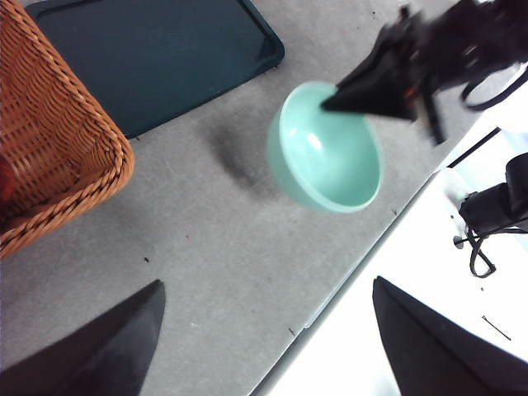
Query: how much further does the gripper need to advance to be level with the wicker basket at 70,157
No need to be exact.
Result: Roughly 8 inches.
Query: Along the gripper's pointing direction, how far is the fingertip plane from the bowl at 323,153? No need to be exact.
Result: 12 inches in the pointing direction.
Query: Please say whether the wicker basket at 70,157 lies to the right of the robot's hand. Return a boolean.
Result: false
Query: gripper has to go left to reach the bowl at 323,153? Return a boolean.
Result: false
